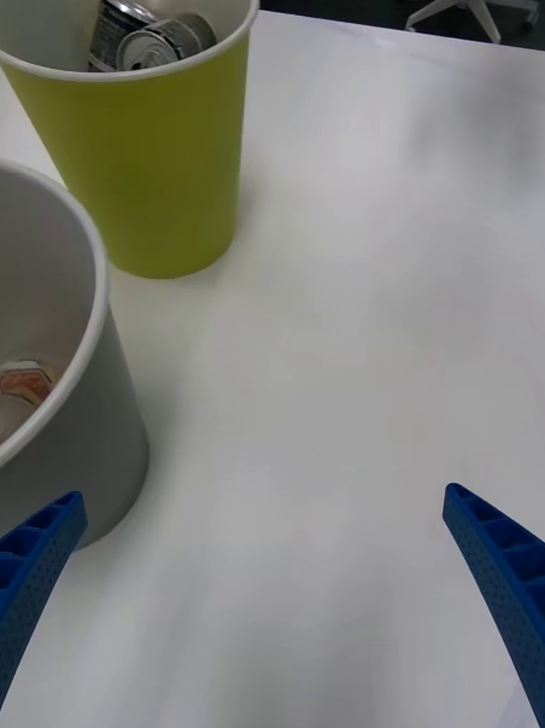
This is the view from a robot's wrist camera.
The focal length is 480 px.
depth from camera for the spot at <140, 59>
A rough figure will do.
Roughly 36 centimetres from the viewpoint.
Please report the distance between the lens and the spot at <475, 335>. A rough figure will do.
Close to 48 centimetres.
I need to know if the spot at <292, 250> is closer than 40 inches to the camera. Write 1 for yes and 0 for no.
1
